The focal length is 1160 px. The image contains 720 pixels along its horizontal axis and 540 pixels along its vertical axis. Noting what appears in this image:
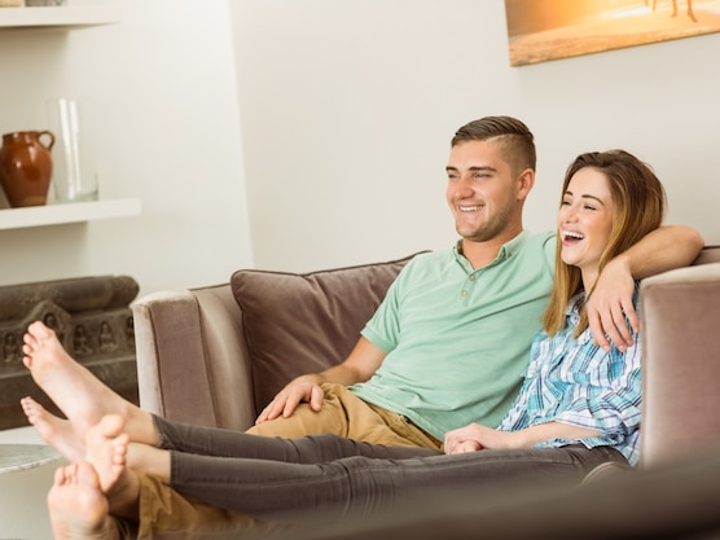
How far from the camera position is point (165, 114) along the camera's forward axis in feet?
14.0

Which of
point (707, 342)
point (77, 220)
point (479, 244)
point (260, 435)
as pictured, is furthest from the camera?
point (77, 220)

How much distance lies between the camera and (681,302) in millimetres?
1634

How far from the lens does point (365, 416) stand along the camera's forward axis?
2.23 m

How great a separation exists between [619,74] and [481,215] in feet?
2.08

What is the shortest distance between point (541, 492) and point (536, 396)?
195 centimetres

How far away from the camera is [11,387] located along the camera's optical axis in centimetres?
359

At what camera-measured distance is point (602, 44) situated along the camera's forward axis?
110 inches

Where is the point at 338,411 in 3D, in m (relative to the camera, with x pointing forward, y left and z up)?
(2.26, 0.04, -0.27)

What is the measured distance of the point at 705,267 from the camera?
5.44 ft

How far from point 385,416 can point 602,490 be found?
207 cm

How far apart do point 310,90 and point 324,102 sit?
89mm

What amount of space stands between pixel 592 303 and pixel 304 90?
85.4 inches

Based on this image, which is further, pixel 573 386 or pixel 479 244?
pixel 479 244

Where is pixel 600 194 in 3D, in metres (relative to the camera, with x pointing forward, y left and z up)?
(2.11, -0.44, 0.14)

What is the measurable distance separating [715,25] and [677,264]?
0.73 metres

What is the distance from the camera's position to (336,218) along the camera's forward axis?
153 inches

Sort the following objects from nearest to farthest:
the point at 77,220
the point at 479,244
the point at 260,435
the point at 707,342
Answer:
the point at 707,342 → the point at 260,435 → the point at 479,244 → the point at 77,220

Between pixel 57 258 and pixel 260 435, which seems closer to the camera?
pixel 260 435

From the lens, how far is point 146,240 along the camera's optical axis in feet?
13.9

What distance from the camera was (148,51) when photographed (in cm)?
424

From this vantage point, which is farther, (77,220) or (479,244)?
(77,220)

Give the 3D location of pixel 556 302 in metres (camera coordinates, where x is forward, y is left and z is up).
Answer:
(2.19, -0.37, -0.06)
